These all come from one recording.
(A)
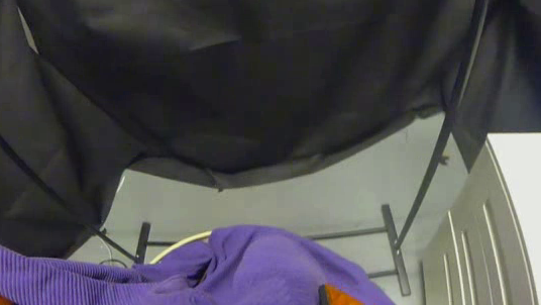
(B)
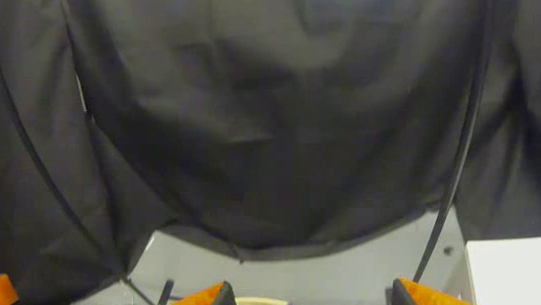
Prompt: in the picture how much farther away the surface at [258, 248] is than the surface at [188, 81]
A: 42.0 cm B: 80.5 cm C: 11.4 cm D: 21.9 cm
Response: D: 21.9 cm

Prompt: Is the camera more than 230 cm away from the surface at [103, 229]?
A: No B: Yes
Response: A: No

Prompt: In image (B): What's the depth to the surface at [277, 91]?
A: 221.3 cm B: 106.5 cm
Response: B: 106.5 cm

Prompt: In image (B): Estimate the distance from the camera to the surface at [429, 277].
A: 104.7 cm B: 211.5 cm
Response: A: 104.7 cm

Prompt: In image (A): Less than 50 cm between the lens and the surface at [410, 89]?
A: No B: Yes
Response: A: No

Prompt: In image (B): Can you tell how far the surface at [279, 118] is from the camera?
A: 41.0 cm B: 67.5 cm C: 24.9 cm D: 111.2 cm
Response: D: 111.2 cm

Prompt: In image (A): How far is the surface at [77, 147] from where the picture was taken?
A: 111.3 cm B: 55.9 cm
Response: A: 111.3 cm

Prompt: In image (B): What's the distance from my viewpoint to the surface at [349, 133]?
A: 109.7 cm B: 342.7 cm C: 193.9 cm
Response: A: 109.7 cm

